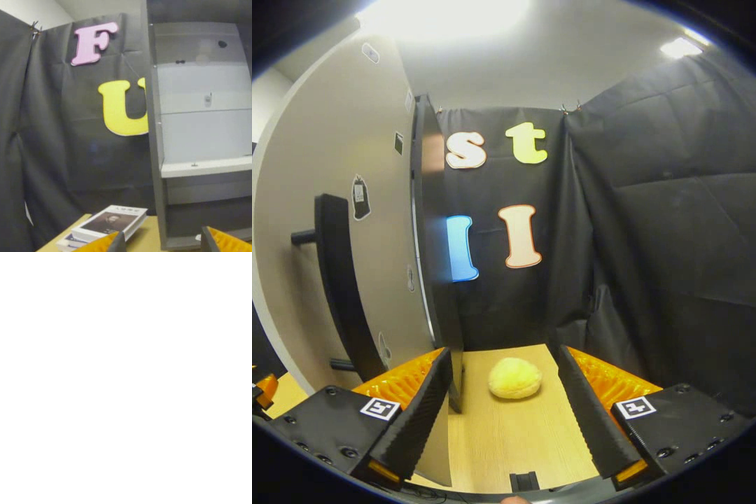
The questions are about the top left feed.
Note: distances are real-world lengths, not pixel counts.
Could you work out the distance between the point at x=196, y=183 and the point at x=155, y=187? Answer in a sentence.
They're about 12.2 inches apart.
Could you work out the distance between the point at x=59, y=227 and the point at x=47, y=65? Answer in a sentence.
They're about 46.1 inches apart.
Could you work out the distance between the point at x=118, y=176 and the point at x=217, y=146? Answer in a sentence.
They're about 21.1 inches apart.
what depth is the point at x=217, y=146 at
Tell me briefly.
Somewhere near 25.4 inches.
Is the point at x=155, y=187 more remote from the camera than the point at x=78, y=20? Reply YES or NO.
NO
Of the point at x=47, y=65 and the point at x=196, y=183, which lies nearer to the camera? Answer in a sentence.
The point at x=196, y=183 is the nearer one.
